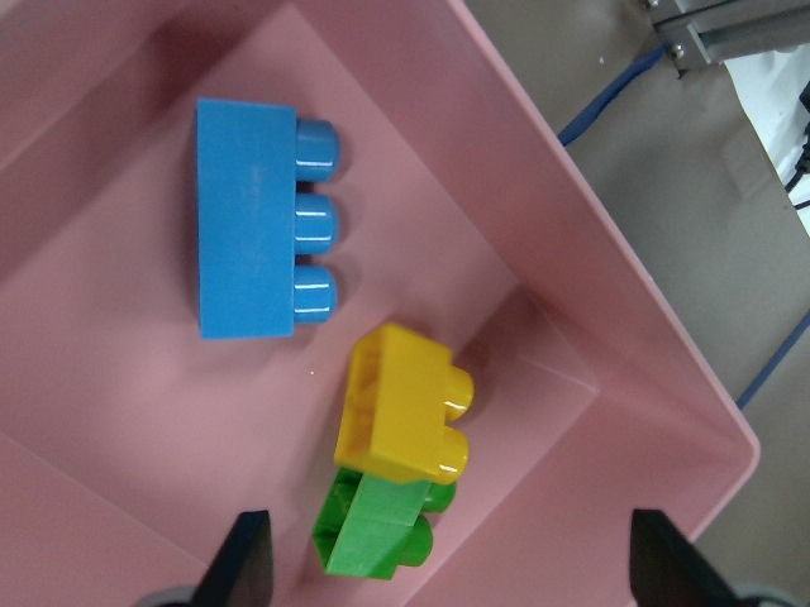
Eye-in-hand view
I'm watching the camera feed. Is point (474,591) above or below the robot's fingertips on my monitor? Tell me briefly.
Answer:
Point (474,591) appears below the robot's fingertips in the camera image.
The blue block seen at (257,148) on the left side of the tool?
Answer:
Yes.
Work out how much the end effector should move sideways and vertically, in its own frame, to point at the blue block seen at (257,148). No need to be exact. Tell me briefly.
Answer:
Move the gripper 7 cm left and 11 cm up.
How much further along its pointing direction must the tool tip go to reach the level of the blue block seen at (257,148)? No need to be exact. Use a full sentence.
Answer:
To be level with the blue block seen at (257,148), the gripper must still advance 8 cm.
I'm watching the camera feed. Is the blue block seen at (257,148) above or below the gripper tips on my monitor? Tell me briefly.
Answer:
In the image, the blue block seen at (257,148) is above the gripper tips.
